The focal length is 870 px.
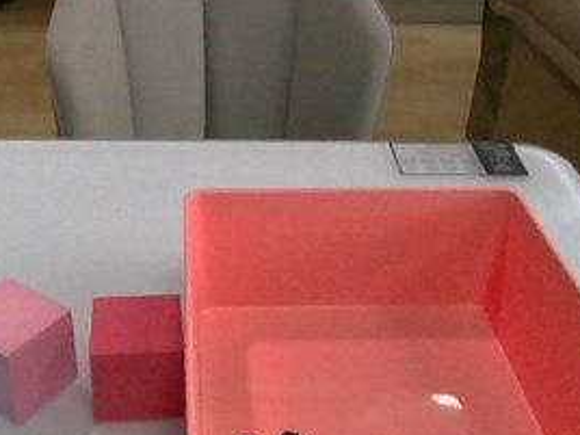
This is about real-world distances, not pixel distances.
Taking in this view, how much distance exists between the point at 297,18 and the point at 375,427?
75.6 centimetres

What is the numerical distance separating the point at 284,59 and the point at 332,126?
115 millimetres

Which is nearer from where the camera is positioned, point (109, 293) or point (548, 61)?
point (109, 293)

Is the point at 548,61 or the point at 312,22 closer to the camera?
the point at 312,22

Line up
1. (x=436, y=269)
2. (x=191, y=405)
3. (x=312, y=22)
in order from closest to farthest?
(x=191, y=405) → (x=436, y=269) → (x=312, y=22)

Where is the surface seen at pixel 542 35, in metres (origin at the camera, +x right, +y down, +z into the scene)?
(0.448, -0.324, 1.620)

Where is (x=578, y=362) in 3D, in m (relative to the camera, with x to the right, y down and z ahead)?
(0.173, 0.088, 0.534)

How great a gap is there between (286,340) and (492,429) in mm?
156

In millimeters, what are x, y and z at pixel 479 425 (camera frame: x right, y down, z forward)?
(124, 138, 579)

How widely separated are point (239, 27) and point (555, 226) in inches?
21.94

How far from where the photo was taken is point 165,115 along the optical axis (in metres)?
1.21

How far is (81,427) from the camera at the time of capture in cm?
55.2

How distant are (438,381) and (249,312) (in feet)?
0.49

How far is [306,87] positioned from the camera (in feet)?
4.05

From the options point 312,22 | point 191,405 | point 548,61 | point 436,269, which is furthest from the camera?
point 548,61

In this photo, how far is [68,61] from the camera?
3.457 feet

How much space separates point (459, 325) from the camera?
0.67 meters

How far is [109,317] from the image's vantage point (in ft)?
1.81

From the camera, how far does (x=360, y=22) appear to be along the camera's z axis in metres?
1.17

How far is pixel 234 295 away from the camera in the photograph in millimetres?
659

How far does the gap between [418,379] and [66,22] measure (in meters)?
0.69

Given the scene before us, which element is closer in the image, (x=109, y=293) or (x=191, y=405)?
(x=191, y=405)

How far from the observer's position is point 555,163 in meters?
0.94
